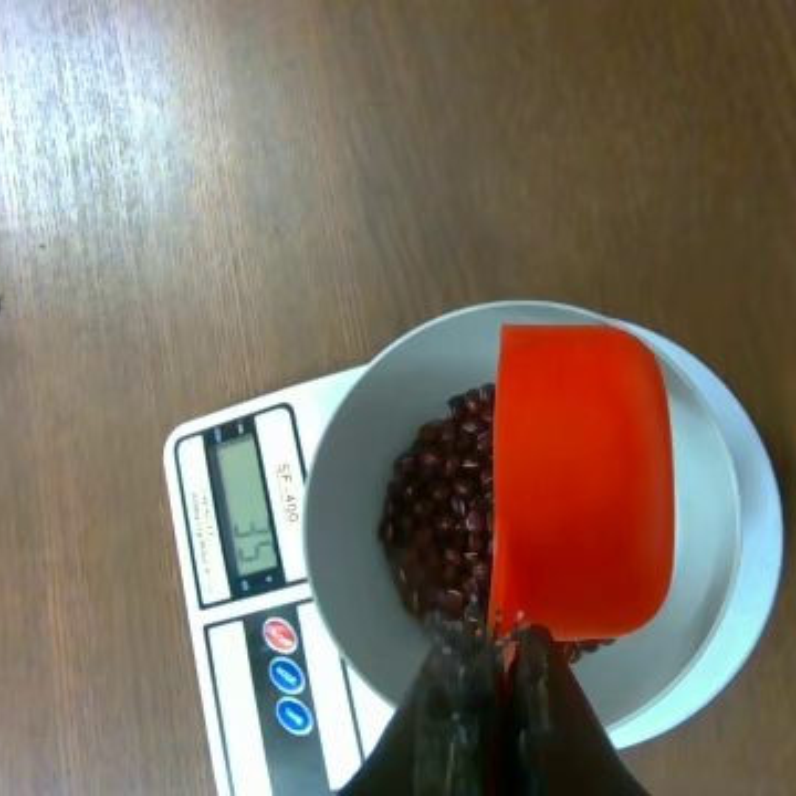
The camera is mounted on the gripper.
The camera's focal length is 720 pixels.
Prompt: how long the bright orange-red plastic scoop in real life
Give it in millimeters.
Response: 55 mm

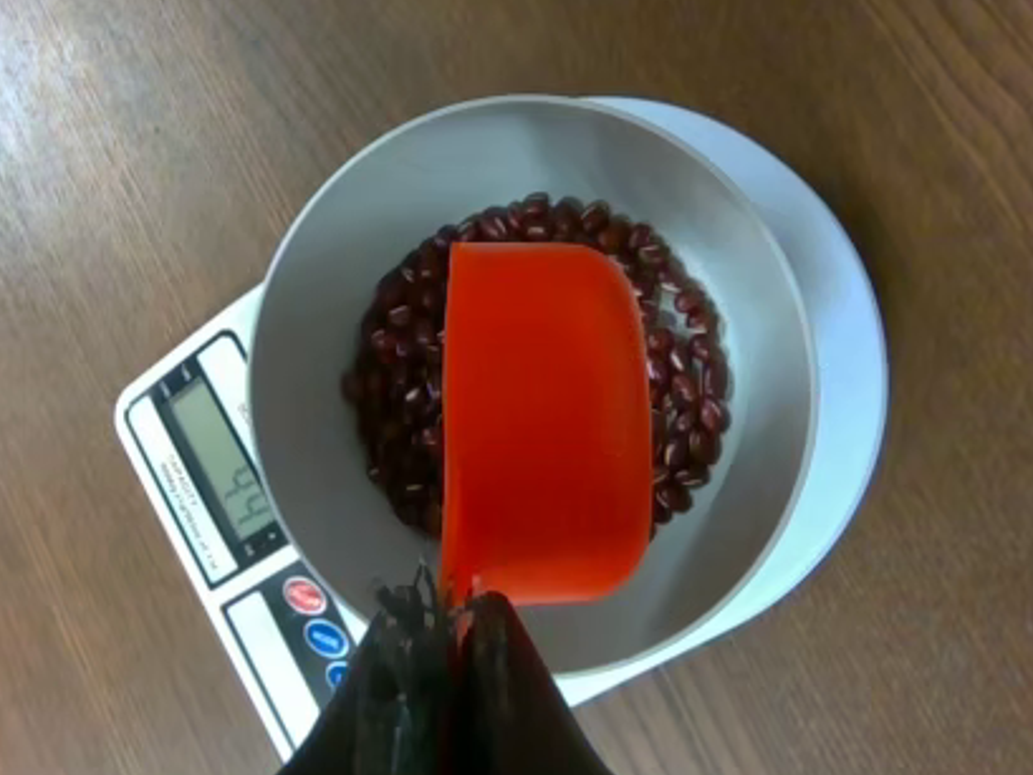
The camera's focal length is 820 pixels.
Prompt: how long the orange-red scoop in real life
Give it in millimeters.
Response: 51 mm

